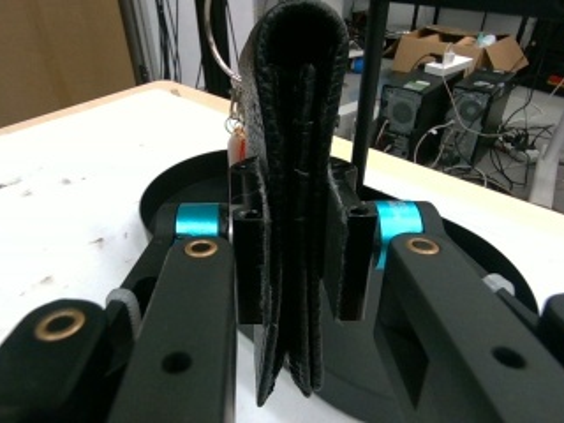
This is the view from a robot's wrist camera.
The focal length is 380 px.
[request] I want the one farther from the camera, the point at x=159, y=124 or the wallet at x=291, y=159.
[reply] point at x=159, y=124
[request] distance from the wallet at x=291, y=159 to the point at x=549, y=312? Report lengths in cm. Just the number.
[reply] 5.7
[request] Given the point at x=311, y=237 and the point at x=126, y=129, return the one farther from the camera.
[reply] point at x=126, y=129
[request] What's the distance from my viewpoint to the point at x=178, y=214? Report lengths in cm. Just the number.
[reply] 9.0
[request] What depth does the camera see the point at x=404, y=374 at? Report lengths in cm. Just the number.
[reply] 7.5
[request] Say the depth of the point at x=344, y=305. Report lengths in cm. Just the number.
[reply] 9.4
